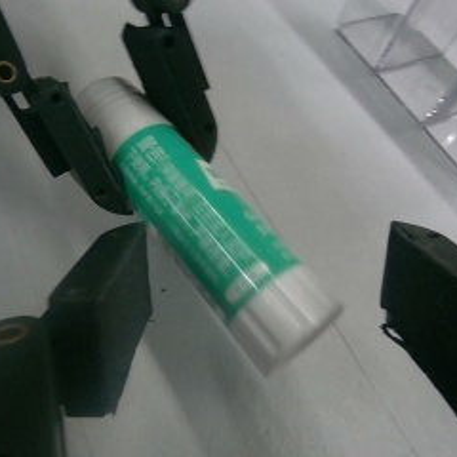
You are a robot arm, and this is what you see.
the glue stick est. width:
2.3 cm
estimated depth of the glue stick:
9.4 cm
